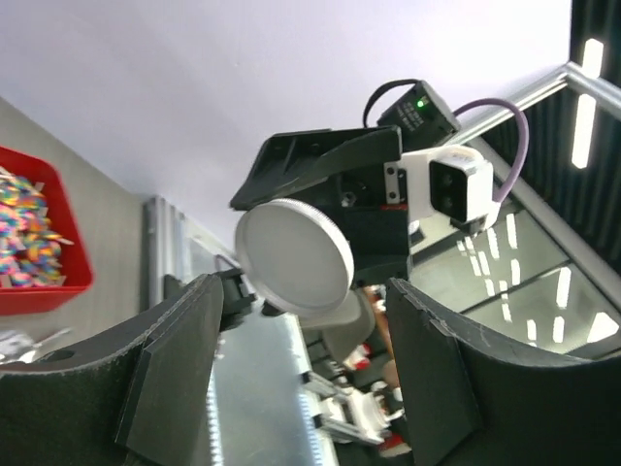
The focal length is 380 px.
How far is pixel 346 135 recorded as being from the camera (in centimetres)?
27.0

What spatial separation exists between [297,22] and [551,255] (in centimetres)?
413.1

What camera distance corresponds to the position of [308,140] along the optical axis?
11.03 inches

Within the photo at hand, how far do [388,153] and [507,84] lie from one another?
786 millimetres

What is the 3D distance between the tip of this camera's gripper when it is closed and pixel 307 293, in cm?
9.9

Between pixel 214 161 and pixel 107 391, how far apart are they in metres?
0.78

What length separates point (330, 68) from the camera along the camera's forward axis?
28.29 inches

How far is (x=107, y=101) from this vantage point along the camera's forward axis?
25.19 inches

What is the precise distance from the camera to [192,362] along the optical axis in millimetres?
106

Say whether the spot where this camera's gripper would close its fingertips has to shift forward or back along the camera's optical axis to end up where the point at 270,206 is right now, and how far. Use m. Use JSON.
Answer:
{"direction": "forward", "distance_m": 0.080}

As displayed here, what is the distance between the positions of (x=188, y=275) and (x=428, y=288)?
3863 millimetres

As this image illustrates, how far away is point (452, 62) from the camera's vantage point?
785 mm

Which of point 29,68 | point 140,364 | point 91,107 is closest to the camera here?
point 140,364

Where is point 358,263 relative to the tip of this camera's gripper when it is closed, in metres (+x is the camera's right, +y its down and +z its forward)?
(0.041, 0.005, 0.160)

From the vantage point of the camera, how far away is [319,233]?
0.22 metres

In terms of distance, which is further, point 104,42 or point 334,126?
point 334,126

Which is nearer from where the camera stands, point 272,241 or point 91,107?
point 272,241

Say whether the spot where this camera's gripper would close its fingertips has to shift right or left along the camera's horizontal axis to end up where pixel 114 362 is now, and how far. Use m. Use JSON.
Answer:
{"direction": "left", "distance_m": 0.030}

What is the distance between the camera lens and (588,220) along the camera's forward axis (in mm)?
3451

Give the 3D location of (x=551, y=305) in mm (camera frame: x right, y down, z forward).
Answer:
(2396, 701, 3762)

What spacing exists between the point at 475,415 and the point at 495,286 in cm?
445.6

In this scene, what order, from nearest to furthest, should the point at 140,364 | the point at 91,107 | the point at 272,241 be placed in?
the point at 140,364
the point at 272,241
the point at 91,107

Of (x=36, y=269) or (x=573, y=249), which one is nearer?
(x=36, y=269)

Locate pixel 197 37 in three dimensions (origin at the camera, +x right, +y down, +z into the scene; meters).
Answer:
(-0.184, -0.319, 0.611)

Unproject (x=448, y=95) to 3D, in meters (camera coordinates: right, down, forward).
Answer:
(0.307, -0.312, 0.847)

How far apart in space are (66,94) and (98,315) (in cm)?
36.8

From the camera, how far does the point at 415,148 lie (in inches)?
13.21
